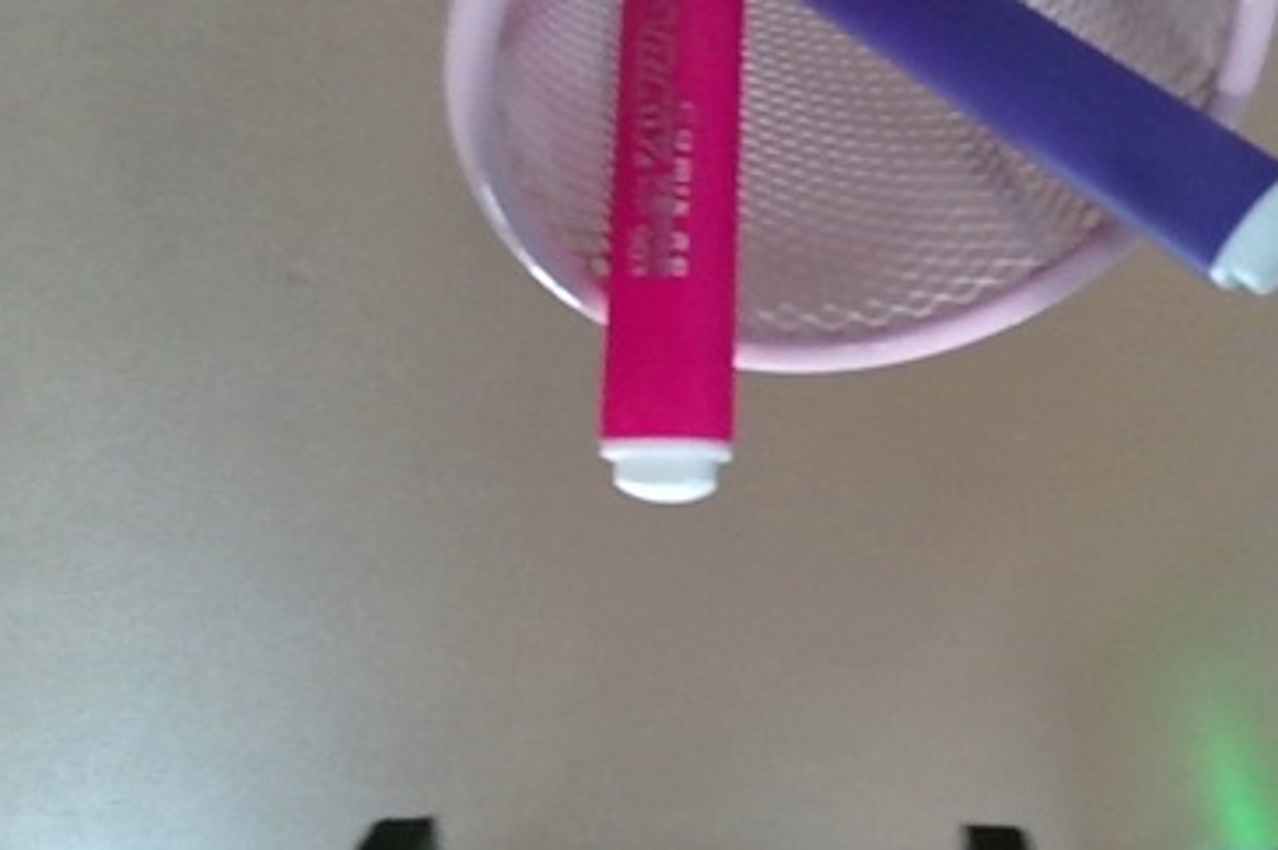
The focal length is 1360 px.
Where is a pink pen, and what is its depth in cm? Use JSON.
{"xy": [670, 288], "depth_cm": 12.8}
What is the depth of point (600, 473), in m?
0.343
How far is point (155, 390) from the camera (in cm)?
29.3
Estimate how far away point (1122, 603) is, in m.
0.447
